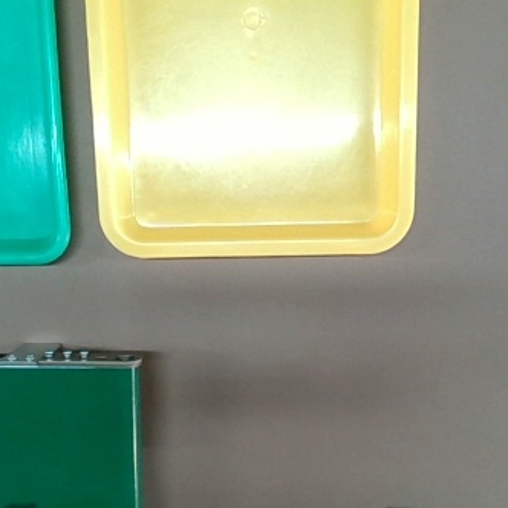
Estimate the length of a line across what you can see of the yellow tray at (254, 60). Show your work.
Actual size ≈ 26.4 cm
Edge pixels: (92, 97), (415, 97)
Apparent size = 415 − 92 = 323 px
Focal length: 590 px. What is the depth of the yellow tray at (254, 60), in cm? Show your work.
Depth = focal length × actual size ÷ apparent size = 590 × 26.4 ÷ 323 = 48.2 cm
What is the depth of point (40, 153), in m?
0.51
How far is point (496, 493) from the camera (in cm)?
56.8
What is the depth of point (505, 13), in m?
0.49
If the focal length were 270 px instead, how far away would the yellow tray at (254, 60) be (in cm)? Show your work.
Depth = focal length × actual size ÷ apparent size = 270 × 26.4 ÷ 323 = 22.1 cm
